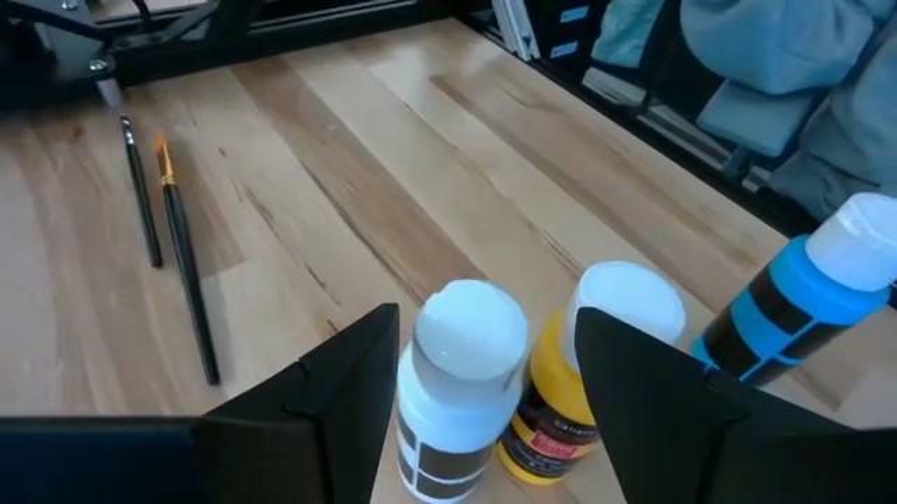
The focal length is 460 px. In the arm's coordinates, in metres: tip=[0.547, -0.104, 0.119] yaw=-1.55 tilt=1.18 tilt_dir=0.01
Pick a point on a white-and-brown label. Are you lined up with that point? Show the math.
White-and-brown label: pixel (447, 464)
Spot straight below the gripper: (493, 334)
Error right in the image ≈ -0.010 m
Error up in the image ≈ -0.013 m
Image right, in the arm's axes = (cos(yaw), sin(yaw)) = (cos(-1.55), sin(-1.55)) = (0.021, -1.000)
Image up, in the arm's axes = (-sin(yaw), cos(yaw)) = (1.000, 0.021)
Move = error right · image right + error up · image up = -0.010 · (0.021, -1.000) + (-0.013) · (1.000, 0.021) = (-0.013, 0.010) m
New position = tip + move = (0.547, -0.104) + (-0.013, 0.010) = (0.534, -0.094) m
Distance to move = √((-0.013)² + 0.010²) = 0.016 m
Lined up (within 0.02 m)? 0.016 < 0.02, so yes
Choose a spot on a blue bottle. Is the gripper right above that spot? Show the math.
Blue bottle: pixel (792, 303)
Spot straight below the gripper: (493, 334)
Error right in the image ≈ 0.115 m
Error up in the image ≈ 0.041 m
Image right, in the arm's axes = (cos(yaw), sin(yaw)) = (cos(-1.55), sin(-1.55)) = (0.021, -1.000)
Image up, in the arm's axes = (-sin(yaw), cos(yaw)) = (1.000, 0.021)
Move = error right · image right + error up · image up = 0.115 · (0.021, -1.000) + 0.041 · (1.000, 0.021) = (0.043, -0.114) m
New position = tip + move = (0.547, -0.104) + (0.043, -0.114) = (0.590, -0.218) m
Distance to move = √(0.043² + (-0.114)²) = 0.122 m
Lined up (within 0.02 m)? 0.122 ≥ 0.02, so no
